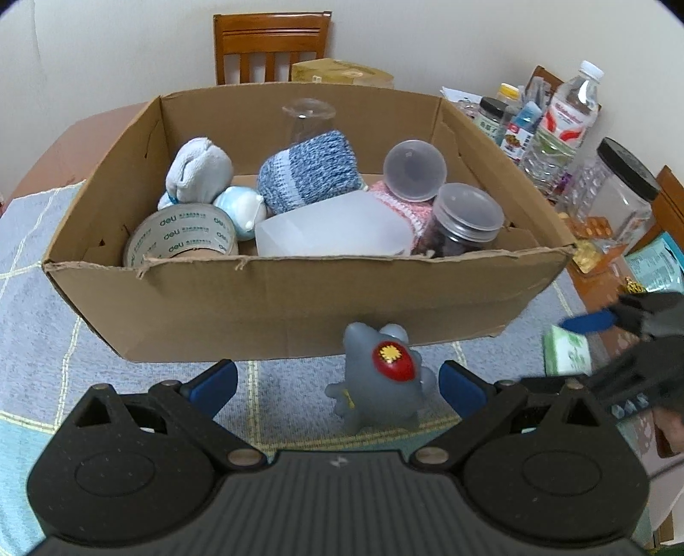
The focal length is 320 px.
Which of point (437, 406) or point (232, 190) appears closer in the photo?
point (437, 406)

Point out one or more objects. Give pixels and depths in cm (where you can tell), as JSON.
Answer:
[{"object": "open cardboard box", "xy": [265, 299], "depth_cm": 13.1}, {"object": "black-lidded big jar", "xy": [620, 188]}, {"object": "white plastic tub", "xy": [333, 231], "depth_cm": 18.3}, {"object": "tape roll", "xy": [181, 235], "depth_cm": 22.8}, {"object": "wooden chair", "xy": [269, 51], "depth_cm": 81.7}, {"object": "blue knitted roll", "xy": [308, 171], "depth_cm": 22.8}]

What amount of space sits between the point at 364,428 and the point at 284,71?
1.120 metres

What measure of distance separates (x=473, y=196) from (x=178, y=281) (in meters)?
0.202

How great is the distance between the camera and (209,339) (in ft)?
0.524

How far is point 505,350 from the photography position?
222 millimetres

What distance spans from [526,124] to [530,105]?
0.101 ft

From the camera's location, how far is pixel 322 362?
204 millimetres

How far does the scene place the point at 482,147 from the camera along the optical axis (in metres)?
0.227

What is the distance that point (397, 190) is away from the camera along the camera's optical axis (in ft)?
0.827

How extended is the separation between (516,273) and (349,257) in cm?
9.5

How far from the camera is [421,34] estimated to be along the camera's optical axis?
86.8 cm

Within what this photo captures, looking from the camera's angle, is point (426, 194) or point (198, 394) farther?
point (426, 194)

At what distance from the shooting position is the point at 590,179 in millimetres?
255

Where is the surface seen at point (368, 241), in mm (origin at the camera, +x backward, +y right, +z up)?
(-183, 18, 26)

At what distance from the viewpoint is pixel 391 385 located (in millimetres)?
132

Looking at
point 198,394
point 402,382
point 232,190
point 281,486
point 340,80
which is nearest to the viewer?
point 281,486

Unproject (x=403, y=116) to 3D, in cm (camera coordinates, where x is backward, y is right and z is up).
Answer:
(-28.4, 6.5, 17.0)
